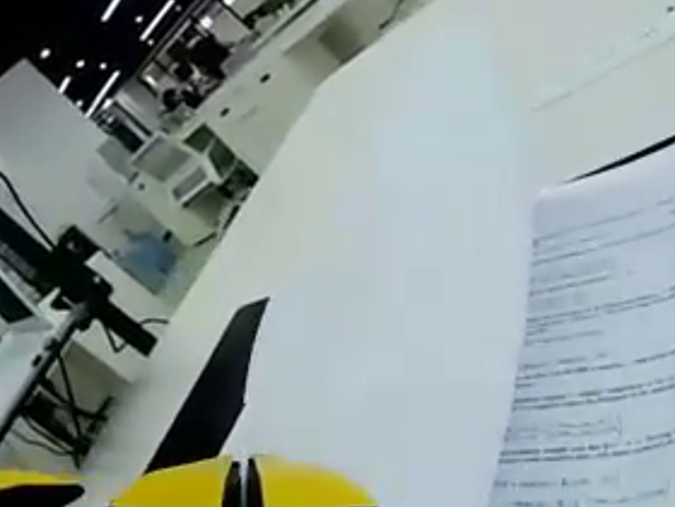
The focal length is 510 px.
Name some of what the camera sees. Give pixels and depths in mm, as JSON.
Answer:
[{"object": "sheet", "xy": [406, 278], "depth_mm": 351}]

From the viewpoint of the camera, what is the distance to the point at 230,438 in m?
0.366

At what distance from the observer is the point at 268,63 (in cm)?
261.7

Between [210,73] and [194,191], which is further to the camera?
[210,73]

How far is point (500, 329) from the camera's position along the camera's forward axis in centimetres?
25.2

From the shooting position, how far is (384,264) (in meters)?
0.391

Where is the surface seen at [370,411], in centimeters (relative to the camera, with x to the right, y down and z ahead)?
(2.1, 8.9, 28.0)

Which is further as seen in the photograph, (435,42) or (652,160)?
(435,42)

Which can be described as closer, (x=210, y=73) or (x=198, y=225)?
(x=198, y=225)

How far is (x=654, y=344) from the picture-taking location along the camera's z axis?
0.180 m

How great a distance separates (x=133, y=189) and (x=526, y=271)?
3.612 meters

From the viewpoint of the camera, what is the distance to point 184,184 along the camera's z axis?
3.307 m

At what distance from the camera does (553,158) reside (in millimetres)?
330

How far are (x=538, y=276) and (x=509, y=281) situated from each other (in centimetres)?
1.9

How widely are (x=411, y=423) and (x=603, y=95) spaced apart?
0.884 ft

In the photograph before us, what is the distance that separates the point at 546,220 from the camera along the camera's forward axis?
283mm

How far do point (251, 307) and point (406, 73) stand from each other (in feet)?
1.385

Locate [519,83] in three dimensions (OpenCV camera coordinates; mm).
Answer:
(175, -154, 438)
